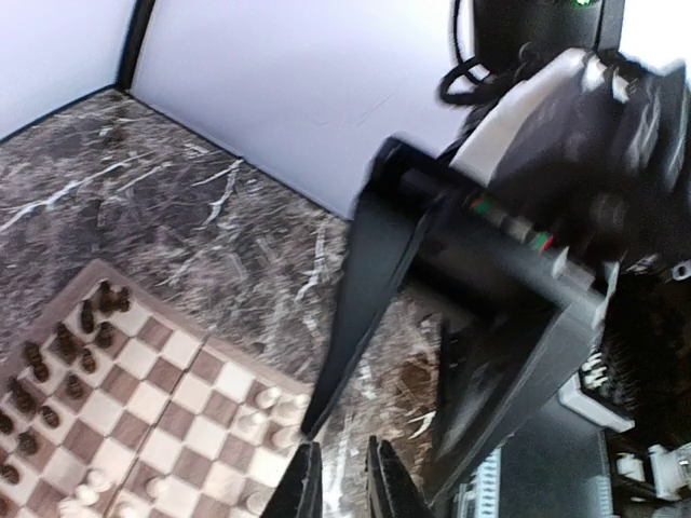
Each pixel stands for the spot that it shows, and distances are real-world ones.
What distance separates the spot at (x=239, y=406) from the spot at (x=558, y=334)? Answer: 28.6 cm
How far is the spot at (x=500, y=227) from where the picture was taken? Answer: 11.1 cm
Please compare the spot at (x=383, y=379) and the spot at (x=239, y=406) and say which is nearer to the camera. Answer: The spot at (x=239, y=406)
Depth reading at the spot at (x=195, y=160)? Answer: 53.3 cm
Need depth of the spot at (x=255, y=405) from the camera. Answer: 32.1 cm
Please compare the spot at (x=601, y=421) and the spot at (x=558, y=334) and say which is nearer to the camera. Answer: The spot at (x=558, y=334)
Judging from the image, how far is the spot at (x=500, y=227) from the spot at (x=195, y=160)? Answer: 52.2 cm
